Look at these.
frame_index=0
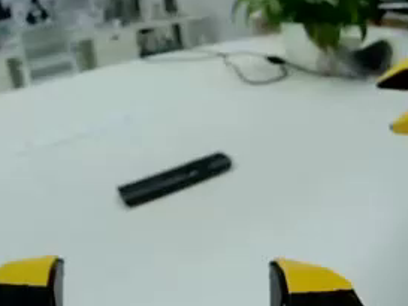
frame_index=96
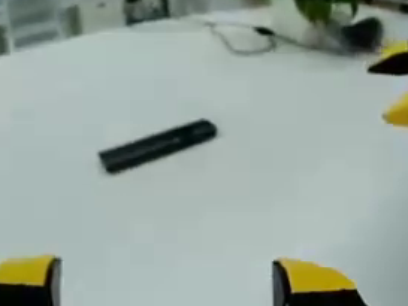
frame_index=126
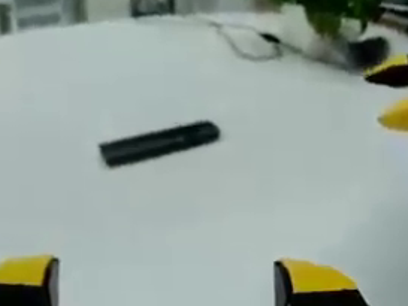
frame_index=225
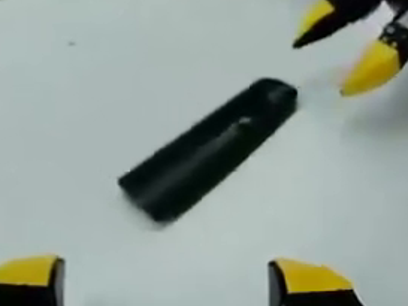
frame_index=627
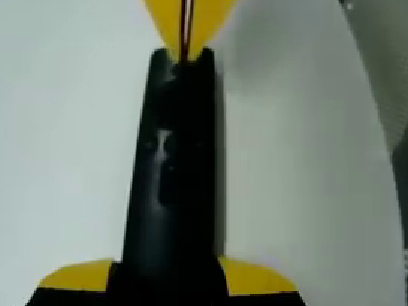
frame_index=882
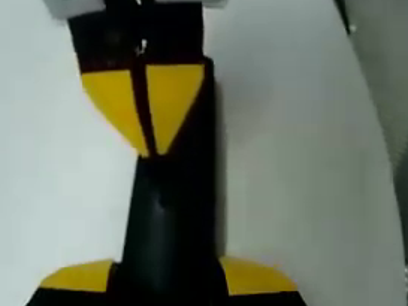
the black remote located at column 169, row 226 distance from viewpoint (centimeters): 13.3
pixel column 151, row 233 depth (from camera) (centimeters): 13.2
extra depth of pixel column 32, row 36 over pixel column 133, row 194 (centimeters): 7.8
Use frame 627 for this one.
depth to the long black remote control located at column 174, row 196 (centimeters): 13.7
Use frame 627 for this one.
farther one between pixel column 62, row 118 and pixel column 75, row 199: pixel column 62, row 118
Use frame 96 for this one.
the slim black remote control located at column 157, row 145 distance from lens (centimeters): 37.5
